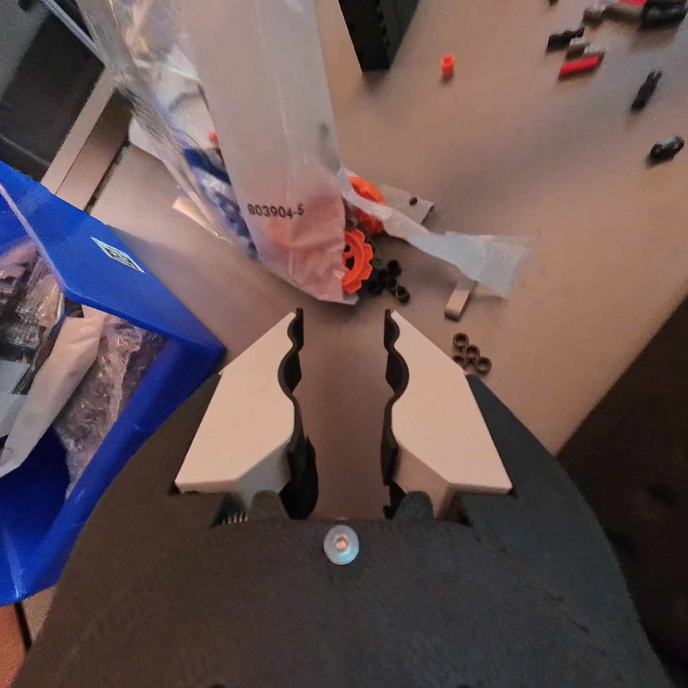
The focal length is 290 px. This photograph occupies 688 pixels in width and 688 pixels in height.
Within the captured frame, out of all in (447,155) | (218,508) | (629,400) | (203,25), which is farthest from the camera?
(447,155)

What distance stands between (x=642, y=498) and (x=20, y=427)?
1.069 feet

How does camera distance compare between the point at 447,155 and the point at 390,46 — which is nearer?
the point at 447,155

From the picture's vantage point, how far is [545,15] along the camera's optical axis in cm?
16.8

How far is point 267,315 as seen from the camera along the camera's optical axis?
21.2 centimetres

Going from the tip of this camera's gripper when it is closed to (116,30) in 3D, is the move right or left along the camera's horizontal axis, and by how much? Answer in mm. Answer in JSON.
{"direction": "left", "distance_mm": 77}

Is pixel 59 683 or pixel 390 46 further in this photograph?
pixel 390 46

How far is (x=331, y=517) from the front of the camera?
16.5cm

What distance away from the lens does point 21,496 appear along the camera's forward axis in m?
0.22

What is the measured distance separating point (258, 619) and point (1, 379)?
0.820 ft

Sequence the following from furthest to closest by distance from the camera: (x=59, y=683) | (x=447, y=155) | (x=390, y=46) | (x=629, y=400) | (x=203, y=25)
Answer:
(x=390, y=46), (x=447, y=155), (x=629, y=400), (x=203, y=25), (x=59, y=683)

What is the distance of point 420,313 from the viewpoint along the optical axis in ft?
0.55

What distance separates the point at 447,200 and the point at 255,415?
165 mm

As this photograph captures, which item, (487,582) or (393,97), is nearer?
(487,582)

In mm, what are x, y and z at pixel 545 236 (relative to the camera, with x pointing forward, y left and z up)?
(148, -103, 55)

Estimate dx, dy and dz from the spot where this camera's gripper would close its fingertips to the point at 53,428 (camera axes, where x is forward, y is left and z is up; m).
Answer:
(0.050, 0.204, -0.075)

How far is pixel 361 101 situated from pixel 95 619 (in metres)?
0.28

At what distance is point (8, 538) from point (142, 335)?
177mm

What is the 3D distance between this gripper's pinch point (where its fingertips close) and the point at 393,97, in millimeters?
168

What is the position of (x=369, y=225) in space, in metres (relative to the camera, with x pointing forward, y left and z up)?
(0.164, -0.014, 0.067)

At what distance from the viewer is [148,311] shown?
0.17 m

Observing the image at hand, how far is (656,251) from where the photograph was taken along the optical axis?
129 millimetres

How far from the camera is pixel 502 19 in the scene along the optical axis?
17.9cm

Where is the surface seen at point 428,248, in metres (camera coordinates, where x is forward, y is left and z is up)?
(0.142, -0.042, 0.047)

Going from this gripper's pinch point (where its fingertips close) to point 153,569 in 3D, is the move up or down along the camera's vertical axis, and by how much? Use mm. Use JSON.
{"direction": "down", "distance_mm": 52}

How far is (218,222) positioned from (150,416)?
0.405 ft

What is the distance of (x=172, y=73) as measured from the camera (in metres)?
0.11
